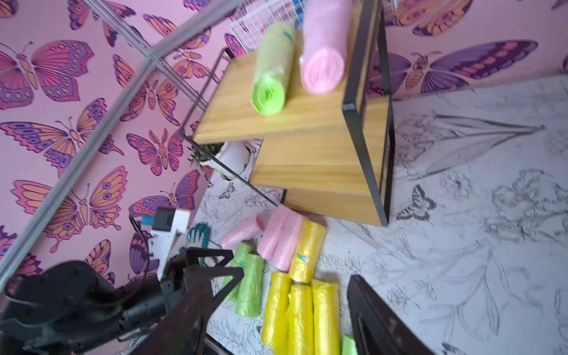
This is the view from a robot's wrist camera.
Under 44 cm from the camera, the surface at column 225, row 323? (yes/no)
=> no
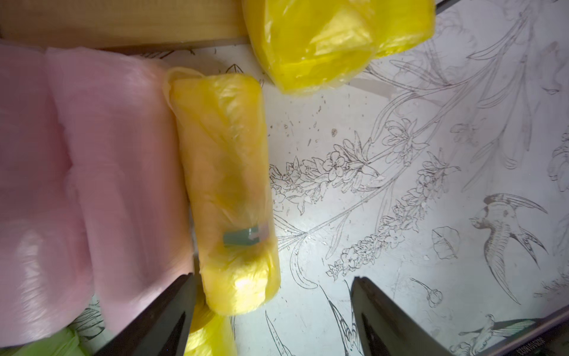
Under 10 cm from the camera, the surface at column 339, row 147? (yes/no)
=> no
